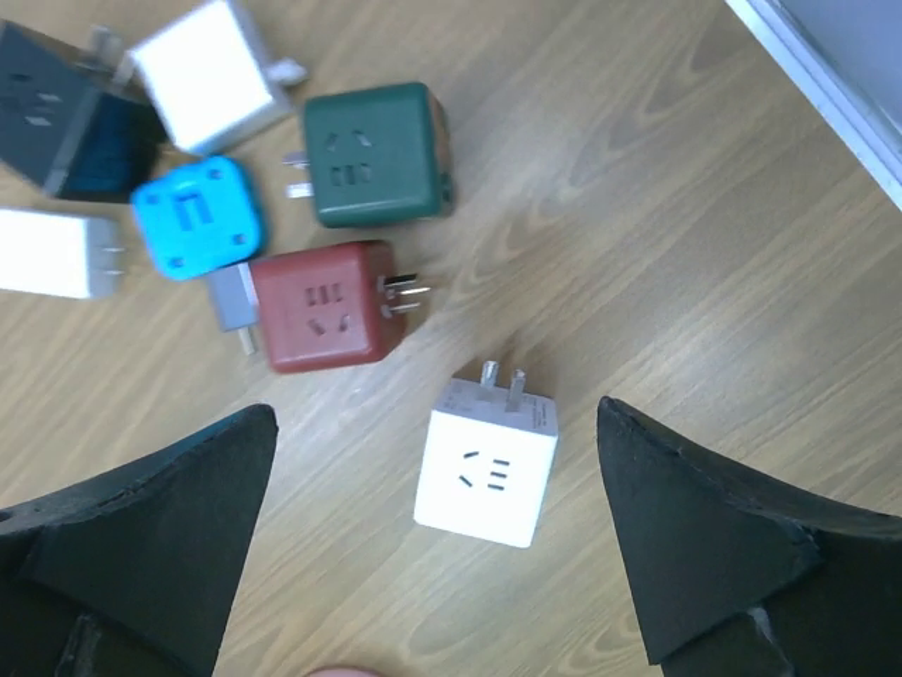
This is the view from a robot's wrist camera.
- The grey plug at pixel (233,299): left or right of the hand?
A) left B) right
- A) left
- I'm aiming for the black cube at pixel (64,113): left or right from here?
A) right B) left
- B) left
- gap between jaw tips and the white cube socket at pixel (486,466)?
A) 3.2 in B) 2.2 in C) 4.6 in
- C) 4.6 in
- Should the end effector go left or right so it's aligned with the green cube at pixel (374,153)?
A) right B) left
- B) left
- How big is the sideways gap from the hand to the red cube socket at pixel (327,303), and which way?
A) right 2.1 in B) left 2.1 in
- B) left 2.1 in
- Give me the fingertip distance to the blue cube at pixel (198,216).
A) 40.3 in B) 8.7 in C) 4.1 in D) 18.8 in
- B) 8.7 in
